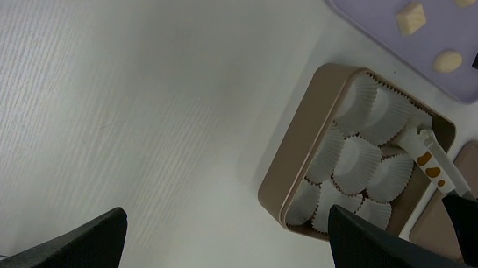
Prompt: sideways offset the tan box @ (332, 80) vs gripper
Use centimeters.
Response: Roughly 10.8 centimeters to the right.

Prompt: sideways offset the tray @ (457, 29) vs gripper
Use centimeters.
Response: Roughly 28.7 centimeters to the right.

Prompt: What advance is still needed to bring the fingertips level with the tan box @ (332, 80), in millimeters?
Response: Still 209 millimeters.

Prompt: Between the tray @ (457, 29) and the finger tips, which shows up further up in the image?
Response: In the image, the tray @ (457, 29) appears further up.

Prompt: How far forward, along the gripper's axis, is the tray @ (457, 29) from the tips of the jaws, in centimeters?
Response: Approximately 32.0 centimeters.

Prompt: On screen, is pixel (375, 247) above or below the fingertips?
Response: Pixel (375, 247) appears below the fingertips in the picture.

